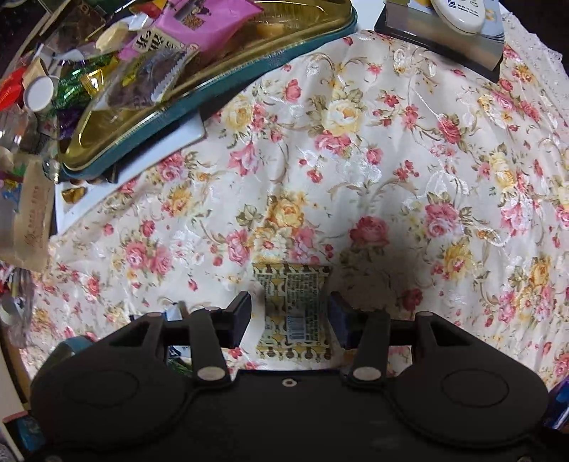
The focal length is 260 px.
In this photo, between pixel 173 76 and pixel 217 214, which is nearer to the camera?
pixel 173 76

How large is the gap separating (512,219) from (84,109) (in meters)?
0.365

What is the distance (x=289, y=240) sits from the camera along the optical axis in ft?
0.607

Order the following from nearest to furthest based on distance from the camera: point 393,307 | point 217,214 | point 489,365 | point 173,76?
point 489,365 < point 173,76 < point 393,307 < point 217,214

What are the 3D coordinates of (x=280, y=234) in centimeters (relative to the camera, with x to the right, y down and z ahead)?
(-0.8, 0.1, 18.7)

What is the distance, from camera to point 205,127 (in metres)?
0.192

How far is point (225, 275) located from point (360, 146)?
0.135 meters

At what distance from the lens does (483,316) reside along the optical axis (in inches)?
6.00

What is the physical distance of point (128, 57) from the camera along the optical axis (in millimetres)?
154

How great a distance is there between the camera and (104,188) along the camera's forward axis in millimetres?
206

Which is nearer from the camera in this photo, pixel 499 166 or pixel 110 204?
pixel 499 166

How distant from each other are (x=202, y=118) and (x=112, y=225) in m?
0.136

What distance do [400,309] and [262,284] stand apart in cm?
9.9

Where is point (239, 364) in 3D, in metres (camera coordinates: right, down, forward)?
(-0.040, 0.102, 0.186)

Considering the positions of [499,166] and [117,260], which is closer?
[499,166]

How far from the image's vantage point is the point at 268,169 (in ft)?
0.598

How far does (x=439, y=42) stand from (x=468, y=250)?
0.601ft

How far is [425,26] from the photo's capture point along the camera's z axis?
0.155 m

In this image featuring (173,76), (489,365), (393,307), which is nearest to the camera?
(489,365)

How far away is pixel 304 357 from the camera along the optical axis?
0.174m

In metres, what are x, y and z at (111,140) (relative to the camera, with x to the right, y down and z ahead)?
(-0.141, -0.073, 0.164)

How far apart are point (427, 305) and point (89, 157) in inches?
11.18

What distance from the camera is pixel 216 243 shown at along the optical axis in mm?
196
